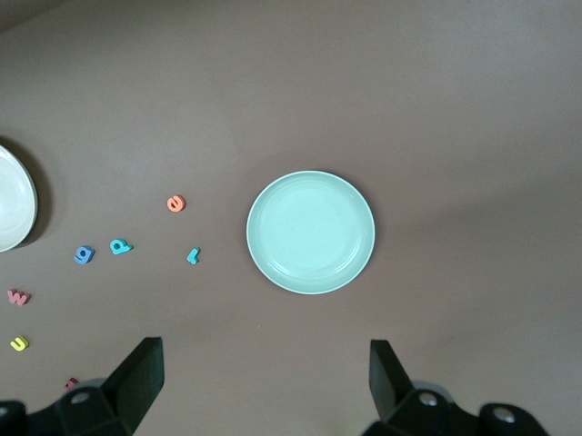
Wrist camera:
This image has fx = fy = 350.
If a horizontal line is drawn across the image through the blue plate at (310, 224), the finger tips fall below it.
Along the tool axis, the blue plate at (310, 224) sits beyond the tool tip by 15.9 in.
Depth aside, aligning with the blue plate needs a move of 1.7 in right and 0.2 in up.
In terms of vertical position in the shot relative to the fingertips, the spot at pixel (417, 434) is further down.
